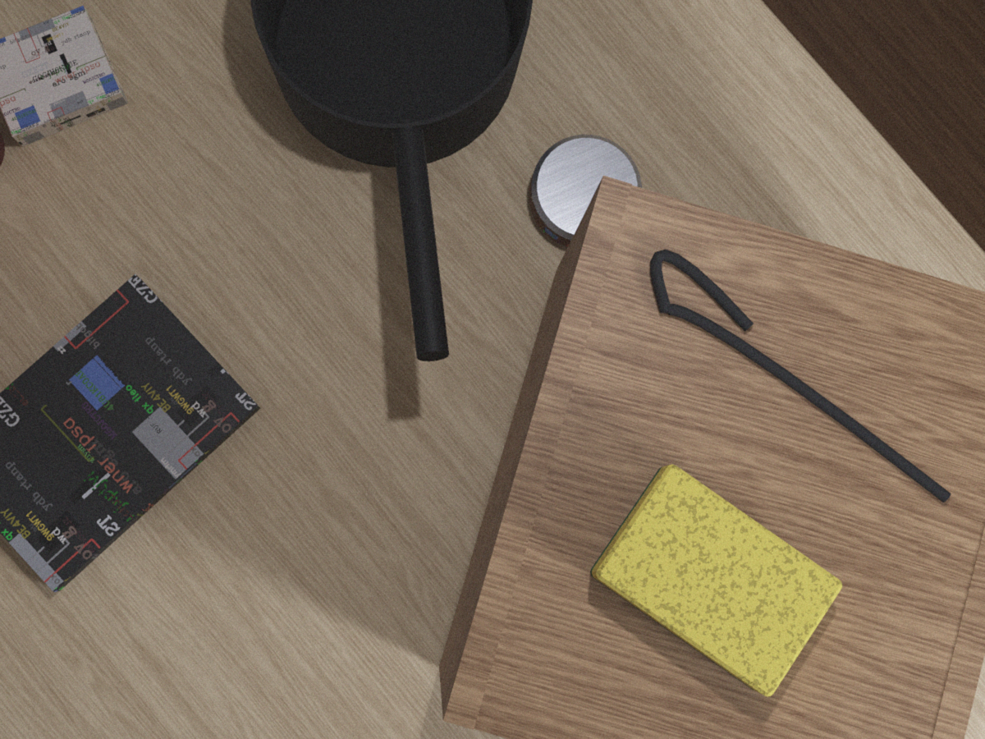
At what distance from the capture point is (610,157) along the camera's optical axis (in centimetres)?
103.2

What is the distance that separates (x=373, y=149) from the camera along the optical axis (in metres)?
1.01

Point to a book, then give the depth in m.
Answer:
(107, 430), 1.007 m

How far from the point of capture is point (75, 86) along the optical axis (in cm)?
102.6

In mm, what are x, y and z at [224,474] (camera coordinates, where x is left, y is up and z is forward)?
(204, -79, 1025)

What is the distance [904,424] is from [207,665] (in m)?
0.54

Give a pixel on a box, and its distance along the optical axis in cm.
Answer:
(56, 76), 102.6 cm

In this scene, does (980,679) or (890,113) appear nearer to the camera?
(980,679)

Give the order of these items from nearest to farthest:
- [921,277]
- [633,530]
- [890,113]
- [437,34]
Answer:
1. [633,530]
2. [921,277]
3. [437,34]
4. [890,113]

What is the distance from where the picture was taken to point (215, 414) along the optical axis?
101.2cm

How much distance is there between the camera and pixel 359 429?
3.391 ft

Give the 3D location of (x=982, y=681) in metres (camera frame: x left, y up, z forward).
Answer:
(-0.375, -0.239, 1.033)

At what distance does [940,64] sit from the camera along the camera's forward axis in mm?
1913

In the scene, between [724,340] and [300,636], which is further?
[300,636]

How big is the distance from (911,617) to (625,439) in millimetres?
186

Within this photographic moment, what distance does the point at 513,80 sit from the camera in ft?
3.48

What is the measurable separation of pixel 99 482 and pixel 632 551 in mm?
464

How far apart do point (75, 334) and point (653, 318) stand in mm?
476

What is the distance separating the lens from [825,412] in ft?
2.48
